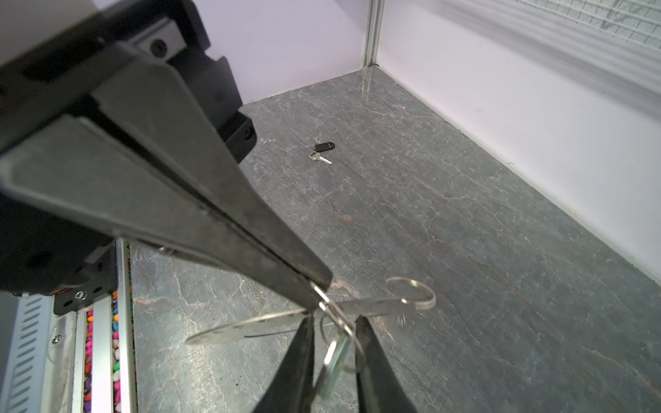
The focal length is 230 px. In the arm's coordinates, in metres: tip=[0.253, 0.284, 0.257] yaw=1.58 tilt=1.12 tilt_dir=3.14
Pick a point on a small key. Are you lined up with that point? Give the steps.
Small key: pixel (315, 155)
Where the gripper would land if lowered straight down: (331, 330)
Gap right in the image: about -0.029 m
Gap up in the image: about 0.361 m
Image right, in the arm's axes = (cos(yaw), sin(yaw)) = (cos(1.58), sin(1.58)) = (-0.009, 1.000)
Image up, in the arm's axes = (-sin(yaw), cos(yaw)) = (-1.000, -0.009)
Move = gap right * image right + gap up * image up = -0.029 * (-0.009, 1.000) + 0.361 * (-1.000, -0.009) = (-0.361, -0.032) m
Target = tip + move = (0.253, 0.284) + (-0.361, -0.032) = (-0.108, 0.252) m
Length of the move = sqrt((-0.361)^2 + (-0.032)^2) = 0.362 m
Lined up (within 0.02 m)? 0.362 >= 0.02, so no
